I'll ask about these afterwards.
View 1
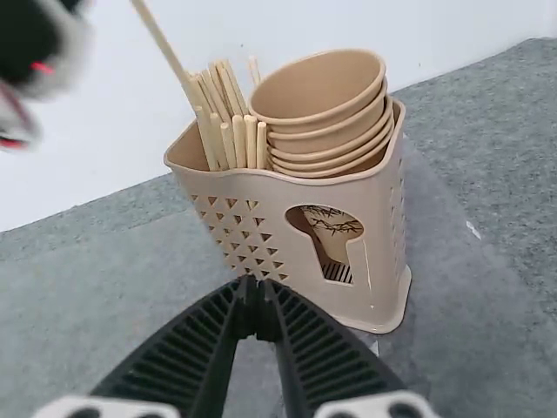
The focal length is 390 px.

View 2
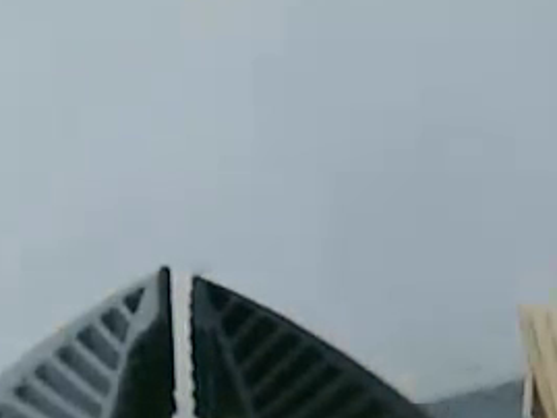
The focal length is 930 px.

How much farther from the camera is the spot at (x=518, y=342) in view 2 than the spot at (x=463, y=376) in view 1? 440 mm
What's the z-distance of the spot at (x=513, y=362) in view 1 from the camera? 272 mm
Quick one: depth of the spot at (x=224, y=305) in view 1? 115 mm
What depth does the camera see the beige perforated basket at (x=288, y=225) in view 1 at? 256 mm
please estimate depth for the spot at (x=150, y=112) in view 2 549 mm
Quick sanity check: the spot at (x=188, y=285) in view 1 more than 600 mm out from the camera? no
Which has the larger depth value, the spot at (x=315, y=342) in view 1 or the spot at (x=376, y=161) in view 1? the spot at (x=376, y=161) in view 1
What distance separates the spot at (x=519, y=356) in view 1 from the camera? 273 mm
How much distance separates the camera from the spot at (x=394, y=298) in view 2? 658 mm
